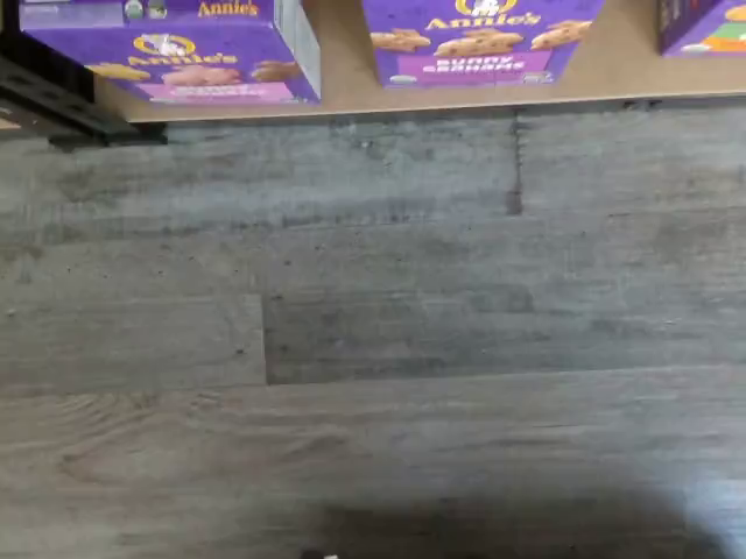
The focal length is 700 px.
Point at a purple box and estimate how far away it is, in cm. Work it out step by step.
Pixel: (431, 43)
Endpoints: (373, 43), (577, 43)
Size in the image = 577 - 373 = 204 px
True size ≈ 13.4 cm
Distance = focal length × true size / size in the image = 700 × 13.4 / 204 = 46.0 cm
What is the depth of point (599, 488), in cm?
62.4
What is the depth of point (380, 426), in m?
0.64
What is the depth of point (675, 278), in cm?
62.1
